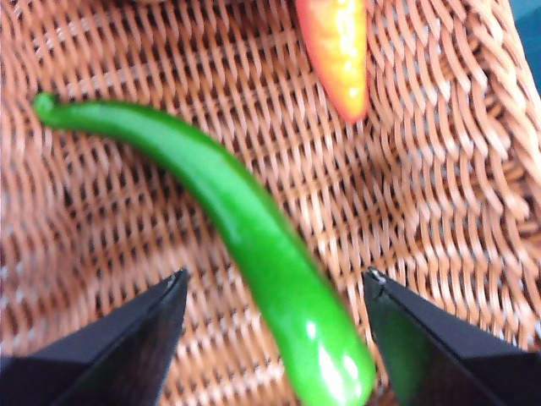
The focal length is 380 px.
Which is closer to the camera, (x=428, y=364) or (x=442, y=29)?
(x=428, y=364)

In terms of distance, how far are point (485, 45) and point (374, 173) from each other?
0.065 metres

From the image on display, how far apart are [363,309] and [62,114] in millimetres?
148

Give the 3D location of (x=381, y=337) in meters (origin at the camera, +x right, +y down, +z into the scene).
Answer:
(0.030, 0.039, 0.112)

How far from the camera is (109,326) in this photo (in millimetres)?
92

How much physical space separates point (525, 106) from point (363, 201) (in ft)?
0.231

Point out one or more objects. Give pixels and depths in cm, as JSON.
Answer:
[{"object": "green pepper", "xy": [254, 229], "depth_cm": 13.5}, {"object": "basket", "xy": [439, 169], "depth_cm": 14.7}, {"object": "red-orange fruit", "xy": [337, 51], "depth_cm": 14.7}]

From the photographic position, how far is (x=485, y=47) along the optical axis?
12.5 cm

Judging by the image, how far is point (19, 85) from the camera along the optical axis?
0.149 meters

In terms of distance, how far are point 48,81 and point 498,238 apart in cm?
18.2

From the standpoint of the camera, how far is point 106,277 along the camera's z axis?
15.7 cm

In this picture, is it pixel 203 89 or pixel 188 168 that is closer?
pixel 188 168

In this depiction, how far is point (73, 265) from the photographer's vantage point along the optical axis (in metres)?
0.152

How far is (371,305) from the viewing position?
0.391 feet

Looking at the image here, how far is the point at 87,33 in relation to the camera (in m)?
0.159

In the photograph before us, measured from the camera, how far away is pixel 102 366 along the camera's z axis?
0.077 metres

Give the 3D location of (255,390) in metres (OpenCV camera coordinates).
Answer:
(-0.009, 0.079, 0.163)

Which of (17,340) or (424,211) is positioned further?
(424,211)
